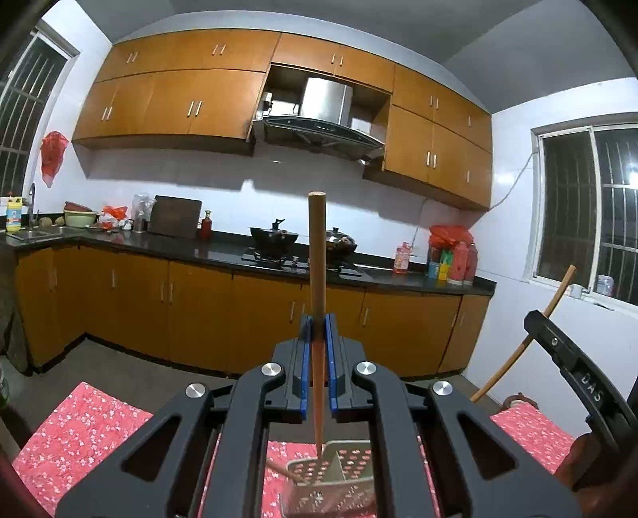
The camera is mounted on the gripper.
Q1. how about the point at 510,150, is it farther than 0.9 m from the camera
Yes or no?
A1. yes

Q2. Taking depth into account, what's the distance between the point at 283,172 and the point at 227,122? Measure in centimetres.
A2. The direct distance between the point at 283,172 and the point at 227,122 works out to 60.3 cm.

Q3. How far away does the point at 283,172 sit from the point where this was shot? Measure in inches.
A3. The distance between the lens and the point at 283,172 is 70.5 in.

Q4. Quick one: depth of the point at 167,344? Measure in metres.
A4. The camera is separated from the point at 167,344 by 1.238 m.

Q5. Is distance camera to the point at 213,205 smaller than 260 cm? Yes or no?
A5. yes

